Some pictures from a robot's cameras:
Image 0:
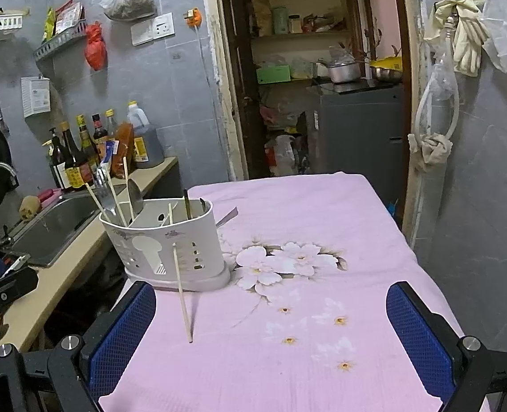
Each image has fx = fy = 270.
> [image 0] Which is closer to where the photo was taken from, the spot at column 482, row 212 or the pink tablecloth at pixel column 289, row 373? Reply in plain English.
That would be the pink tablecloth at pixel column 289, row 373.
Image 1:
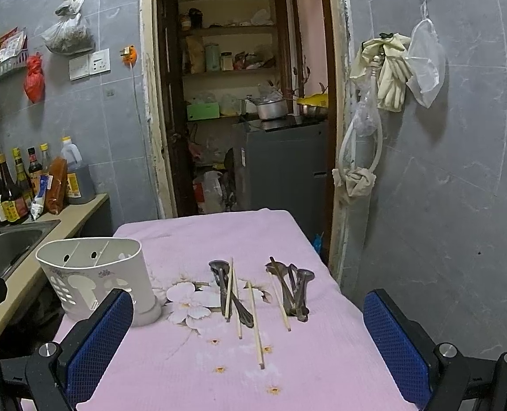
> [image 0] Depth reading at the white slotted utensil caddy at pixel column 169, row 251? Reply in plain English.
It's roughly 36.0 cm from the lens.
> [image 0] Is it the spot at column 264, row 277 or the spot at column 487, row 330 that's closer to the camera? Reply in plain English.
The closer one is the spot at column 264, row 277.
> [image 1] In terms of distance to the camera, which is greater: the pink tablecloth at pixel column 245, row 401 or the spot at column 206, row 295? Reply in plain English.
It would be the spot at column 206, row 295.
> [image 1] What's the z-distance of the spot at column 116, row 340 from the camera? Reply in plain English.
8.5 cm, roughly.
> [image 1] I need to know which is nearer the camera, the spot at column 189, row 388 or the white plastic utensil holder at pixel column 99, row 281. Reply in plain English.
It looks like the spot at column 189, row 388 is nearer.
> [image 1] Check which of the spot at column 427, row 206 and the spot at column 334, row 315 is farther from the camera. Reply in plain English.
The spot at column 427, row 206, it's more distant.
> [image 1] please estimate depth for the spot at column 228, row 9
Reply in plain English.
Close to 183.2 cm.
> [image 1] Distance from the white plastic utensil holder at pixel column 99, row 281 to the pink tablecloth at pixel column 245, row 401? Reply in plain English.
Close to 24.7 cm.
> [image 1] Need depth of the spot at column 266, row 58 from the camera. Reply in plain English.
The depth is 201.1 cm.
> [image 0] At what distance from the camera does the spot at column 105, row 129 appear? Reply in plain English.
It's roughly 98.5 cm from the lens.
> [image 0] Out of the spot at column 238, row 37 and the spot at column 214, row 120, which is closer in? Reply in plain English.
Should be the spot at column 214, row 120.
